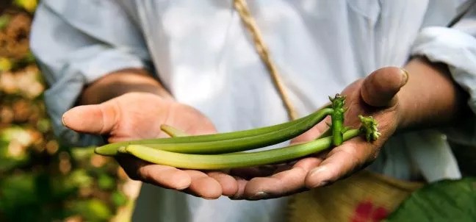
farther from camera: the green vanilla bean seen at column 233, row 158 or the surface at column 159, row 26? surface at column 159, row 26
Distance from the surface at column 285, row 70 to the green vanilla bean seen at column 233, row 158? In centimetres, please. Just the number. 12.4
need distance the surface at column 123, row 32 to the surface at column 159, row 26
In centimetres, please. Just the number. 6.3
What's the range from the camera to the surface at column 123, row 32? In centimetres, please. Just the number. 89.1
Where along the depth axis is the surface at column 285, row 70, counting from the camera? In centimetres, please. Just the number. 81.3
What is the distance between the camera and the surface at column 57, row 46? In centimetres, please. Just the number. 90.2
